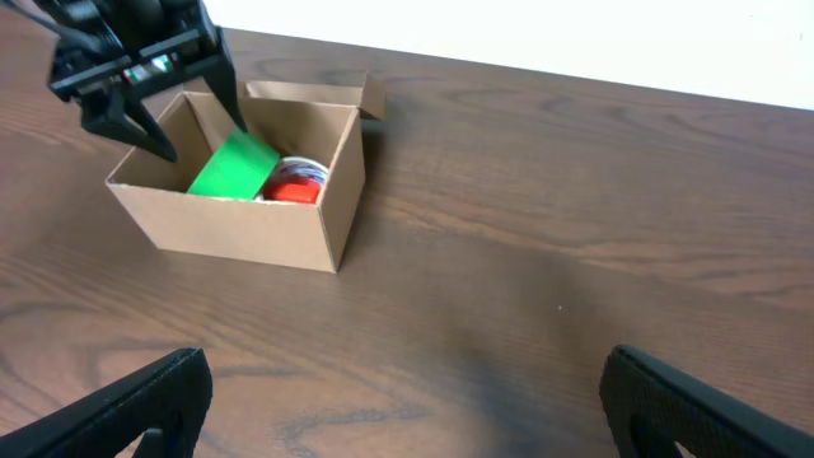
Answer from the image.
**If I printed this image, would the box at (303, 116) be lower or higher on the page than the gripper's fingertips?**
The box at (303, 116) is higher in the image.

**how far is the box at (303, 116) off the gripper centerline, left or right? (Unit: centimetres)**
Looks like 10.5 cm to the left.

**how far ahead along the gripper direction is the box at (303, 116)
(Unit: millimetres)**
It's 359 mm.

